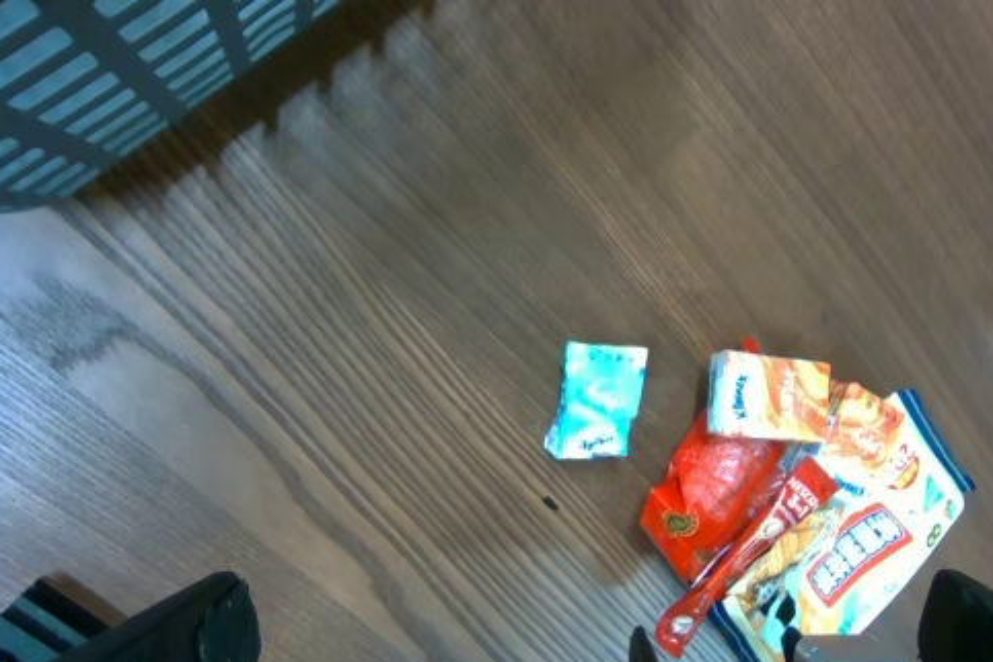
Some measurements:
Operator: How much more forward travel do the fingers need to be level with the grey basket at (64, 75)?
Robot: Approx. 0.151 metres.
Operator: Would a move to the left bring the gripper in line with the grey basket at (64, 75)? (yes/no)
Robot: Yes.
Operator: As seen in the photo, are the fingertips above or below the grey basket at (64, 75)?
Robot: Below.
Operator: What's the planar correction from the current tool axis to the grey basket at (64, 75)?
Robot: Left 0.160 metres / up 0.065 metres.
